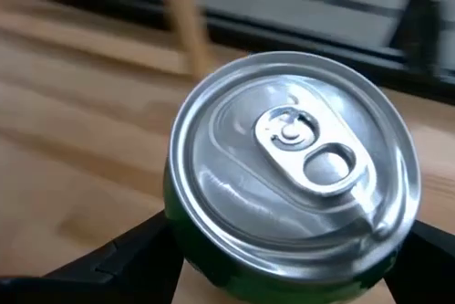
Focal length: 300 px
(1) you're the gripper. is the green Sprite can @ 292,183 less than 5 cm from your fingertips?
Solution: Yes
